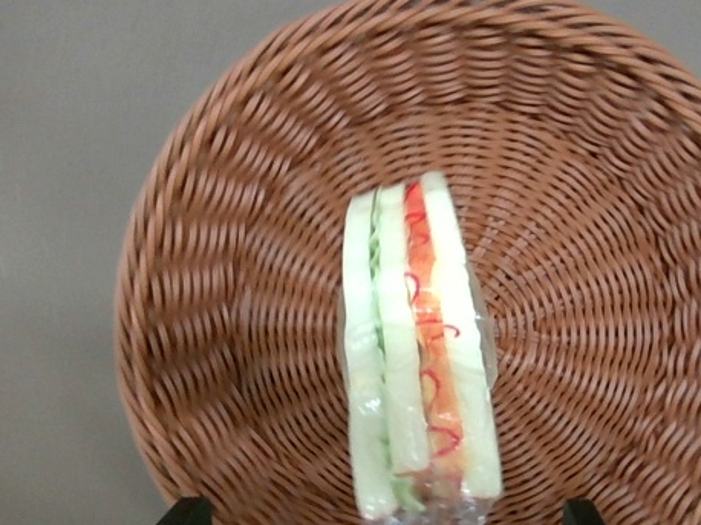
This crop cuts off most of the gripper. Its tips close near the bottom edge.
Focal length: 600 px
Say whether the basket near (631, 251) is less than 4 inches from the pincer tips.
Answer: no
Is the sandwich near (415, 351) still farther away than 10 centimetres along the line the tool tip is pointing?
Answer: no
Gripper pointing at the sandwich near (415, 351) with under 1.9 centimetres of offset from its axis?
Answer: no
